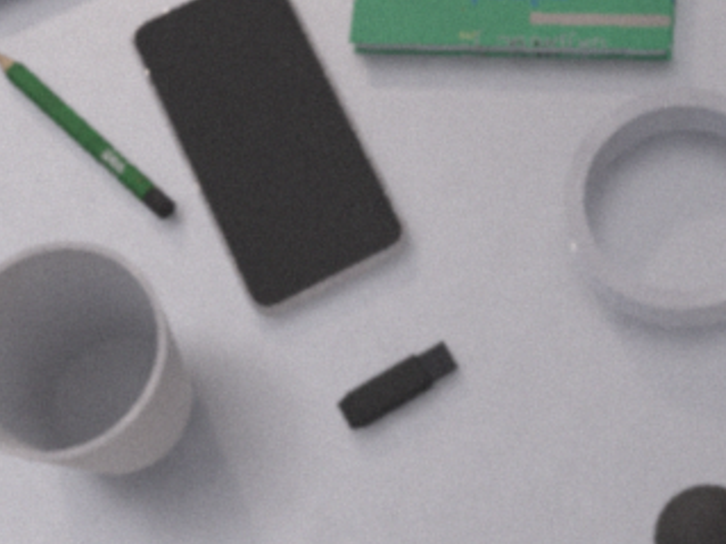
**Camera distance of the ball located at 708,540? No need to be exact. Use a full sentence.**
From where the picture was taken, the ball located at 708,540 is about 67cm away.

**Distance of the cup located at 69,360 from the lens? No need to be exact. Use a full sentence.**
In camera coordinates, the cup located at 69,360 has a depth of 77cm.

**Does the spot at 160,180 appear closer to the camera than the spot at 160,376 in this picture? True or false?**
False.

